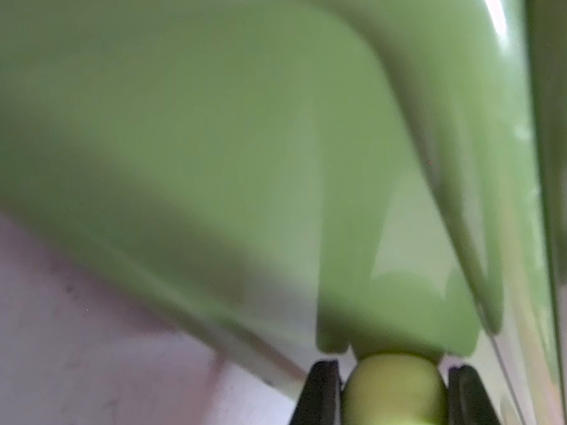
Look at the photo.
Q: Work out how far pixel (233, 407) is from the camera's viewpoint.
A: 5 inches
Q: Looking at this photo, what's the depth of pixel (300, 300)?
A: 3 inches
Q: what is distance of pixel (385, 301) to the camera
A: 3 inches
